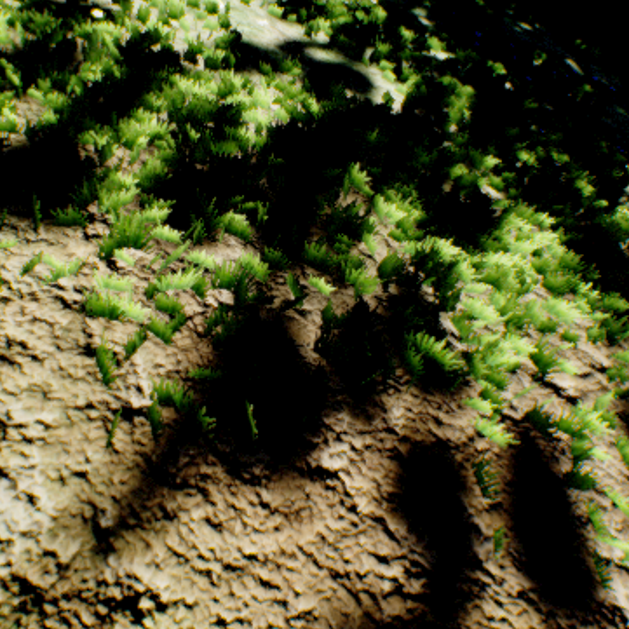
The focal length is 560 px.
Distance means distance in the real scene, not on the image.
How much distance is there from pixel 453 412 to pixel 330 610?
71 cm

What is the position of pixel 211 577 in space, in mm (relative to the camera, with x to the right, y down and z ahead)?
(-208, 507, 1162)

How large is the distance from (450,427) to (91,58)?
1939 mm

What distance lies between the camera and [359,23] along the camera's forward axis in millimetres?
3766

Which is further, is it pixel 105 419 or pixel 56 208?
pixel 56 208

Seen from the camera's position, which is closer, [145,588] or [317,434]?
[145,588]

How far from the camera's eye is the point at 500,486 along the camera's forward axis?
64.1 inches

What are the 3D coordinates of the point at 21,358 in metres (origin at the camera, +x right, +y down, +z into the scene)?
(-0.69, 0.10, 1.28)

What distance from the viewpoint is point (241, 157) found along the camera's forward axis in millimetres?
1974

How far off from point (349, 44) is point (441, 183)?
1.34 meters

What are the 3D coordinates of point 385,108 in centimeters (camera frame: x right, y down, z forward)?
(36, -106, 277)

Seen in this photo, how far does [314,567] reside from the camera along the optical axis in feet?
4.16

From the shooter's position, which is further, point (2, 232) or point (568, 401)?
point (568, 401)

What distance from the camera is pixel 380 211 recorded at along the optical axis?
2.16 meters

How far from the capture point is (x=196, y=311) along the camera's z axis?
157 centimetres

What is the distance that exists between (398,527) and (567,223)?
182 centimetres

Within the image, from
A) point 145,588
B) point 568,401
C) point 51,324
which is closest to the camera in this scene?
point 145,588

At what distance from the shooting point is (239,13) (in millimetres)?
3090

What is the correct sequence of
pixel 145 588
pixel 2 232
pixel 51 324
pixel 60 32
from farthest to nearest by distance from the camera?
1. pixel 60 32
2. pixel 2 232
3. pixel 51 324
4. pixel 145 588

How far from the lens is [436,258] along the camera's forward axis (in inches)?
80.5

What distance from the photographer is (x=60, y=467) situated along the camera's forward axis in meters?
1.17

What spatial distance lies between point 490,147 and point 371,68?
89 cm

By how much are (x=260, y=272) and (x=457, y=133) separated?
186 centimetres
